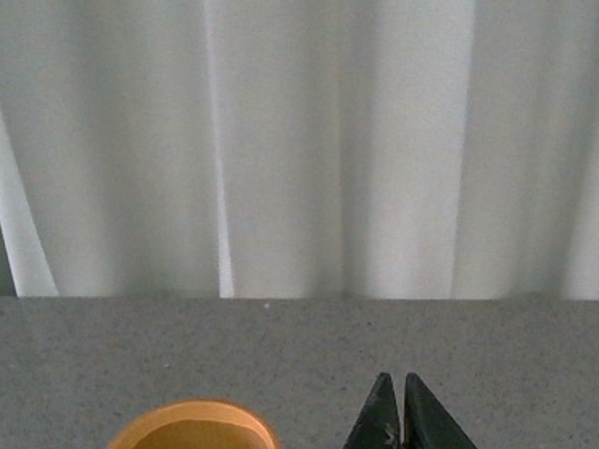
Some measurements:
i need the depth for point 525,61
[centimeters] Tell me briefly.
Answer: The camera sees point 525,61 at a depth of 51.2 centimeters.
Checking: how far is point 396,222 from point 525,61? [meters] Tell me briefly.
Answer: Taking depth into account, point 396,222 and point 525,61 are 0.176 meters apart.
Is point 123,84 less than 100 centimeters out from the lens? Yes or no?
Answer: Yes.
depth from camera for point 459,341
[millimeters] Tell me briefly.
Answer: In this image, the depth of point 459,341 is roughly 558 millimeters.
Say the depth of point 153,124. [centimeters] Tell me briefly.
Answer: Point 153,124 is at a depth of 58.9 centimeters.
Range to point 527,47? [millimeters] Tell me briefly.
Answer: The camera sees point 527,47 at a depth of 506 millimeters.
